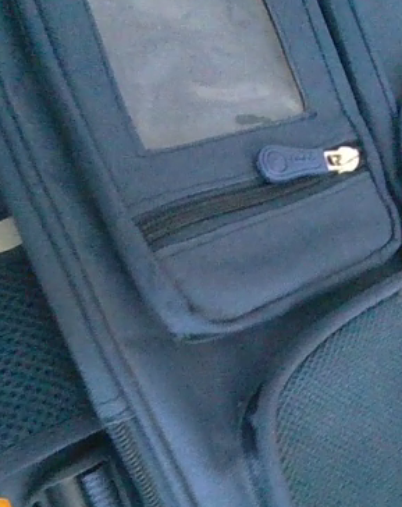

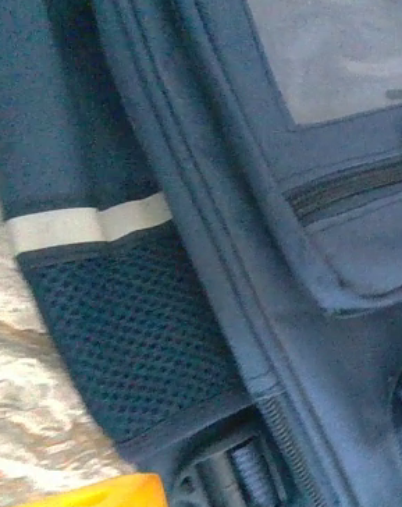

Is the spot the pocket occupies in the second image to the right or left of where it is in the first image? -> Right.
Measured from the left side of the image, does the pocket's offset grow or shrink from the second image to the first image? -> Shrink.
